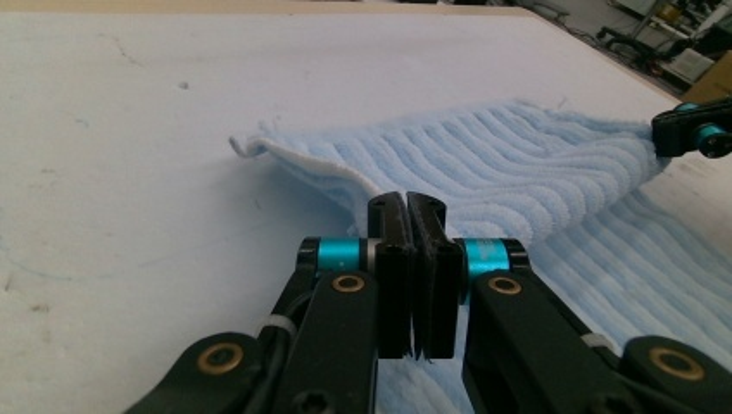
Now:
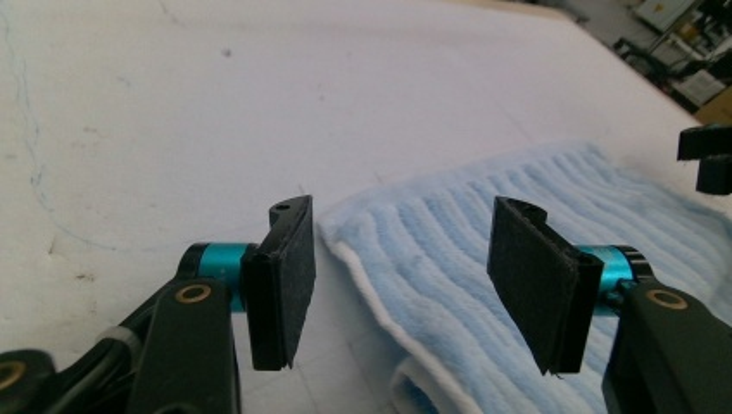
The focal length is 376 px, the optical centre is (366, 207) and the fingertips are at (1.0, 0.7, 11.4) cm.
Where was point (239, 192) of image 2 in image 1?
[196, 213]
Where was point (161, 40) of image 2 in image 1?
[119, 81]
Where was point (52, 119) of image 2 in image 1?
[9, 165]
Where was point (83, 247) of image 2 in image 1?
[39, 280]
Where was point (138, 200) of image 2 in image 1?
[95, 231]
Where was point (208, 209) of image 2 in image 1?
[164, 233]
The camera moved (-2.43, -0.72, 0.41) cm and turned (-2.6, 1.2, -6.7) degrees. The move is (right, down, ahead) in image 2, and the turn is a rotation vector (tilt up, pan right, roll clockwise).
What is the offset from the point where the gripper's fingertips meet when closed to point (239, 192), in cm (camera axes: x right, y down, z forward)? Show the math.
Same point in image 1: (196, 213)
Lens distortion: small
Corrected for the turn = (196, 213) rotated by (2.6, -1.2, 6.7) degrees = (188, 175)
Parallax in x = 188 - 239 = -51 px
Pixels from centre = 188 - 366 = -178 px
Depth = (focal length * move right - pixels from centre * move ahead) / parallax = (376 * (-2.43) - (-178) * 0.41) / (-51) = (-913.68 - (-72.98)) / (-51) = -840.7 / (-51) = 16.5 cm
Right of the camera = (x - centre x) * depth / focal length = (239 - 366) * 16.5 / 376 = -5.6 cm
Down from the camera = (y - centre y) * depth / focal length = (192 - 207) * 16.5 / 376 = -0.7 cm
From the fingertips = (right, down, depth) - fingertips = (-5.6, -0.7, 16.5) - (1.0, 0.7, 11.4) = (-6.6, -1.4, 5.1) cm
Between the fingers? no
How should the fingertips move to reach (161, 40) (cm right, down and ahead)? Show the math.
Same point in image 1: (119, 81)
Lens distortion: small
Corrected for the turn = (119, 81) rotated by (2.6, -1.2, 6.7) degrees = (121, 30)
Parallax in x = 121 - 161 = -40 px
Pixels from centre = 121 - 366 = -245 px
Depth = (focal length * move right - pixels from centre * move ahead) / parallax = (376 * (-2.43) - (-245) * 0.41) / (-40) = (-913.68 - (-100.45)) / (-40) = -813.23 / (-40) = 20.3 cm
Right of the camera: about -11.1 cm
Down from the camera: about -9.2 cm
From the fingertips = (right, down, depth) - fingertips = (-11.1, -9.2, 20.3) - (1.0, 0.7, 11.4) = (-12.1, -9.9, 8.9) cm
Between the fingers? no
